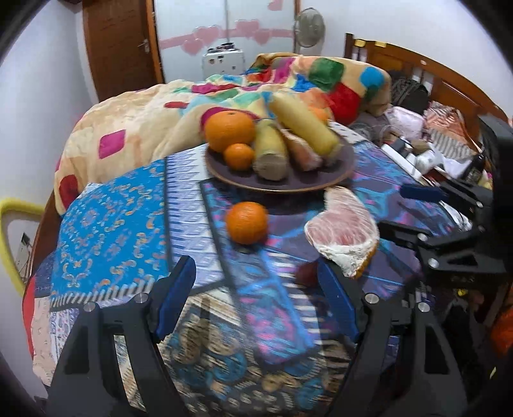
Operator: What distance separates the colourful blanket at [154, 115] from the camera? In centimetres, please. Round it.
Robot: The colourful blanket at [154, 115] sits about 46 cm away.
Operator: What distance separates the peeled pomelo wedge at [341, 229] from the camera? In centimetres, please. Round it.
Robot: The peeled pomelo wedge at [341, 229] sits about 12 cm away.
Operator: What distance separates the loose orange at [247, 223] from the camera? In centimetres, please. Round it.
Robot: The loose orange at [247, 223] sits about 15 cm away.
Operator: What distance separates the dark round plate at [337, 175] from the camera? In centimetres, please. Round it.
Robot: The dark round plate at [337, 175] sits about 20 cm away.
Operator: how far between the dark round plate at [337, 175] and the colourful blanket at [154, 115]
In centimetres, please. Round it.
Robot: Looks like 50 cm.
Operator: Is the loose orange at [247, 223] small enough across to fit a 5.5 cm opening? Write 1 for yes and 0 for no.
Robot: 1
